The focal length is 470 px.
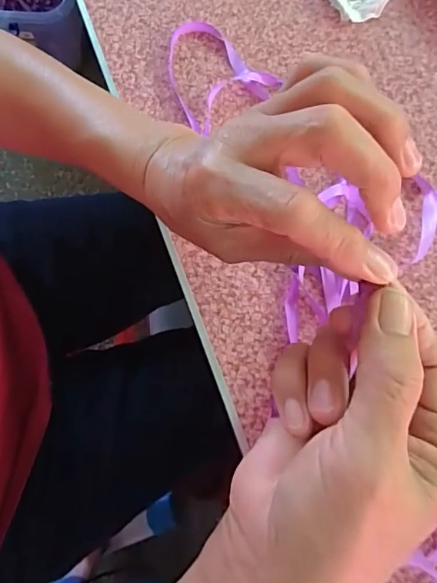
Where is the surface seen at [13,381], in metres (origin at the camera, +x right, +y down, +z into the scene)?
(-0.177, 0.067, 0.419)

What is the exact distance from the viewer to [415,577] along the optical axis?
0.322 metres

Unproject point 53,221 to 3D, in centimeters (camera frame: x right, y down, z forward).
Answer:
(-18.8, -8.6, 51.2)

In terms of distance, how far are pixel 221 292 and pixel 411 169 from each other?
0.168m

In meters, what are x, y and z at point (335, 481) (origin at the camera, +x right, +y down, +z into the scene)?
(0.039, 0.060, 0.188)

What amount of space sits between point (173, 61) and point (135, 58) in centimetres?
3.1

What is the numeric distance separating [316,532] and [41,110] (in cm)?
26.2

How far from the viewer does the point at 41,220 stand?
1.666 ft

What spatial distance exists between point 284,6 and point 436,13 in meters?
0.132

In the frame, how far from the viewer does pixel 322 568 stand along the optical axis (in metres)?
0.189

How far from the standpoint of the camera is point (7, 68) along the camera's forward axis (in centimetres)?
28.1

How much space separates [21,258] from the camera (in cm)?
47.9

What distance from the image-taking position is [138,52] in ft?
1.136

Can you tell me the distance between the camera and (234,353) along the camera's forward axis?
0.326m

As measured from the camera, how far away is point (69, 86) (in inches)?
11.36

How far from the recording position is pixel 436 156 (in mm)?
355
